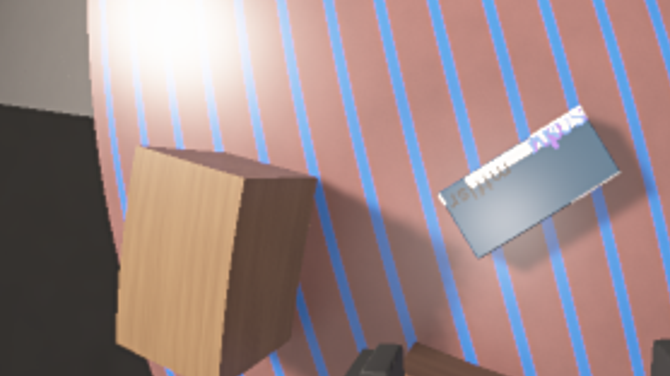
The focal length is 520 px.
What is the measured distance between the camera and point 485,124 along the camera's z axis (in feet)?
0.763

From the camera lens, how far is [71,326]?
0.598 metres

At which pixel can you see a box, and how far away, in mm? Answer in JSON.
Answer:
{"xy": [529, 181], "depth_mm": 207}

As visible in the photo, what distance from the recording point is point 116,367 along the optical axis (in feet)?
2.124

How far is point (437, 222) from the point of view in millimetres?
242

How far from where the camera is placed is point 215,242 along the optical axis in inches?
7.80

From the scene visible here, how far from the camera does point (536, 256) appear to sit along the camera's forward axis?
226 millimetres

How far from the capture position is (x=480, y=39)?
0.762 feet
